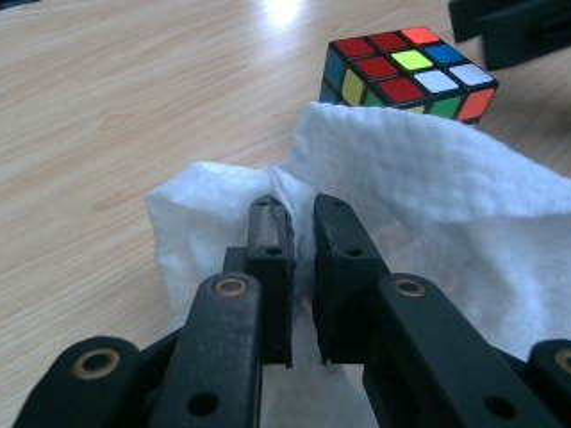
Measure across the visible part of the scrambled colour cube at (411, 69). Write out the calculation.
Physical span ≈ 7.7 cm
Edge pixels: (325, 56), (498, 83)
Apparent span = √((498 − 325)² + (83 − 56)²) = 175 px
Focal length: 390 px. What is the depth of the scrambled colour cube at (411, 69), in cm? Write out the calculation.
Distance = focal length × physical span / apparent span = 390 × 7.7 / 175 = 17.2 cm
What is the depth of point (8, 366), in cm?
14.1
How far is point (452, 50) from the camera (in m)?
0.179
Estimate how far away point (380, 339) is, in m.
0.071
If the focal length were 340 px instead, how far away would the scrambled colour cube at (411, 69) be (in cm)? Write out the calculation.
Distance = focal length × physical span / apparent span = 340 × 7.7 / 175 = 15.0 cm
